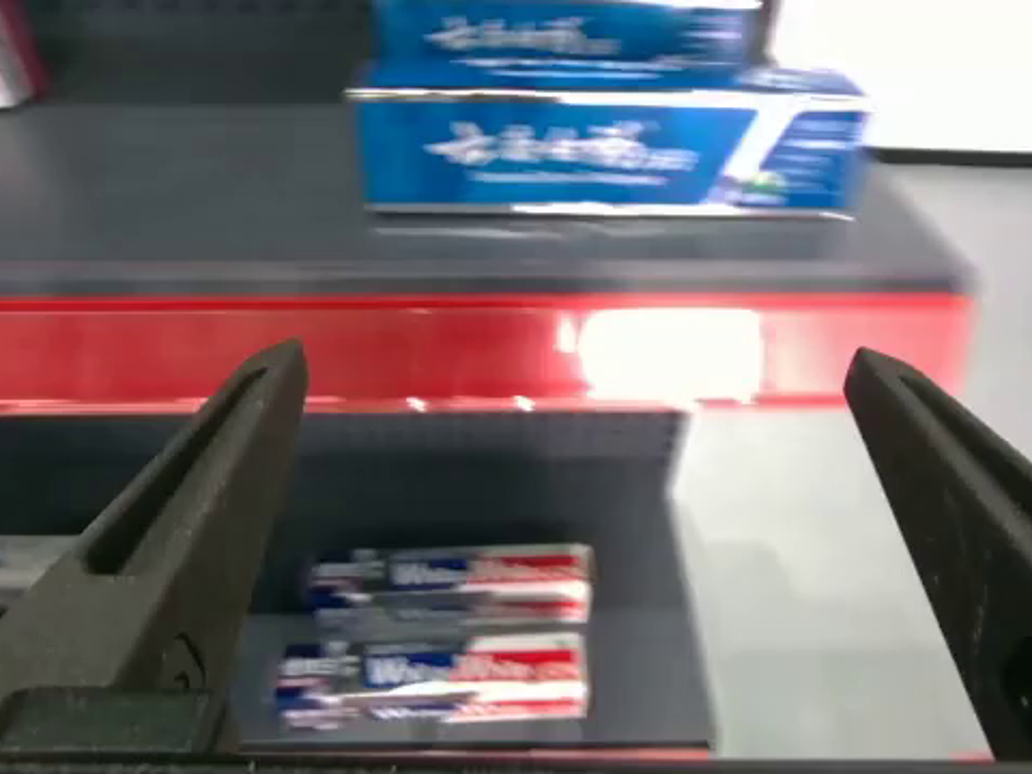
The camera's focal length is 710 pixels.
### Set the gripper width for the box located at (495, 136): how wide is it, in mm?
50 mm

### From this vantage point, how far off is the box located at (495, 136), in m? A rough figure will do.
0.24 m

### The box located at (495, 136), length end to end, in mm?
172 mm

